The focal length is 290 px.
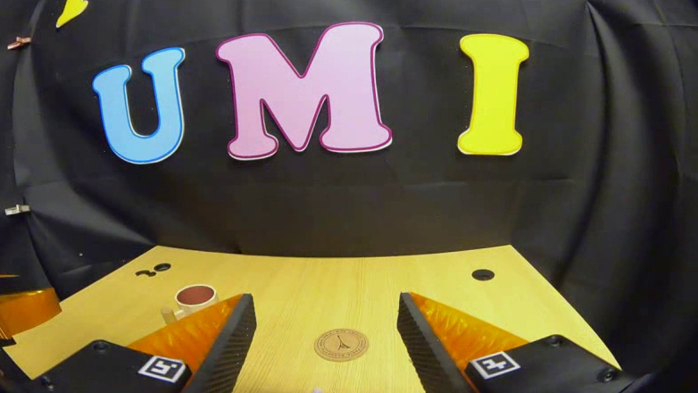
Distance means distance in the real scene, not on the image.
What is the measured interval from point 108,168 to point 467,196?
963 mm

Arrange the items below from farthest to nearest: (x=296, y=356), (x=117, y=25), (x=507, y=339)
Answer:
1. (x=117, y=25)
2. (x=296, y=356)
3. (x=507, y=339)

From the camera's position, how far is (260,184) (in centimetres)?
63.6

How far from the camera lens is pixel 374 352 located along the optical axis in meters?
0.402

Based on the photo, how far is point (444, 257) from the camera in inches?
27.08

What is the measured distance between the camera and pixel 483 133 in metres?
0.576

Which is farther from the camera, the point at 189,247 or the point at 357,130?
the point at 189,247

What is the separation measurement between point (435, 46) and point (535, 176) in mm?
421

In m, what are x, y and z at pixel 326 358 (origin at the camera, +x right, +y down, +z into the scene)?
(-0.027, 0.295, 0.390)

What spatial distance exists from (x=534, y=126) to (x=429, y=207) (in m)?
0.342

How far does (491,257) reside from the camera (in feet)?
2.142

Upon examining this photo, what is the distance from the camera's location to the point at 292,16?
49.0 centimetres

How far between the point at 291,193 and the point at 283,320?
0.319m

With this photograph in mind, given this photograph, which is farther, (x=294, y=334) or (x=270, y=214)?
(x=270, y=214)

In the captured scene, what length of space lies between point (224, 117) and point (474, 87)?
560 mm

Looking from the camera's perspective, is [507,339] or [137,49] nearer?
[507,339]

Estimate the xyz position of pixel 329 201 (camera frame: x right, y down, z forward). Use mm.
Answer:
(-43, 13, 652)

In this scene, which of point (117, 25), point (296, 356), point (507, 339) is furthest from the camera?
point (117, 25)

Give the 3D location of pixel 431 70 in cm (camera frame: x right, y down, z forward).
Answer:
(18.3, -29.6, 53.4)

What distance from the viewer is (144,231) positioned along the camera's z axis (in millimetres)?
704

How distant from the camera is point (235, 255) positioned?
744 mm

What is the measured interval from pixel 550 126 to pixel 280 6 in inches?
27.69

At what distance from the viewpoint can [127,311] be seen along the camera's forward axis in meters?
0.451
